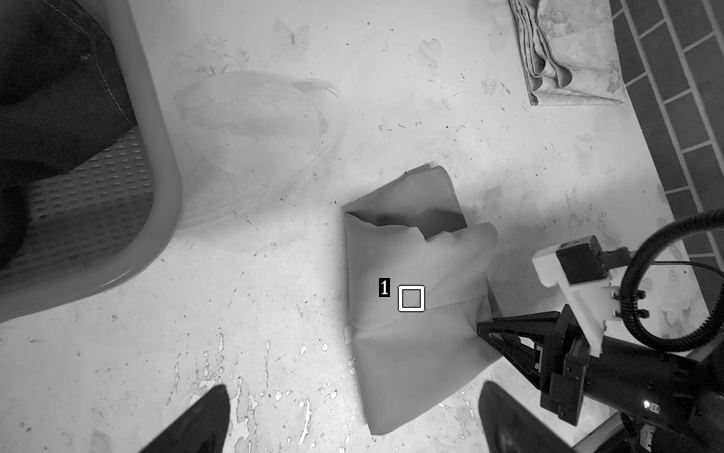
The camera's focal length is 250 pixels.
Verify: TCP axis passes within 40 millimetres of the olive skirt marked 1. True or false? False.
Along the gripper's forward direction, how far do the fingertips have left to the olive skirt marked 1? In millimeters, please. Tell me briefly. About 160 millimetres.
